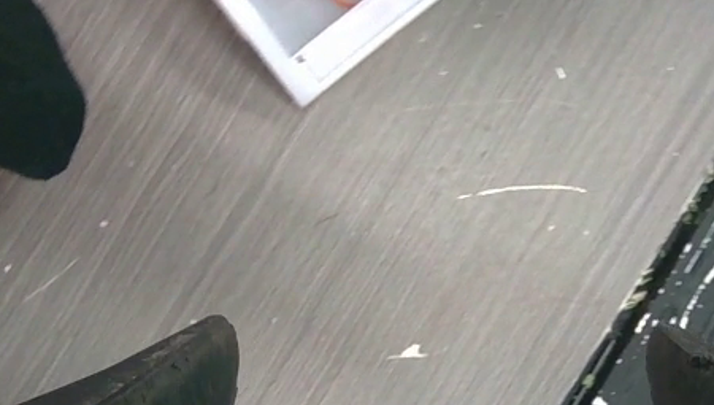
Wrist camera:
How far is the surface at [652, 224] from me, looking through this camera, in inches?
16.3 in

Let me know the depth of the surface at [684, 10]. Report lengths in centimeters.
41.1 cm

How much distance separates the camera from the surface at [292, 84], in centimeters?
36.2 cm

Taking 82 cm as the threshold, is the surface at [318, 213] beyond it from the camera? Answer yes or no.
no

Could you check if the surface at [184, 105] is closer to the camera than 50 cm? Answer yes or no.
yes

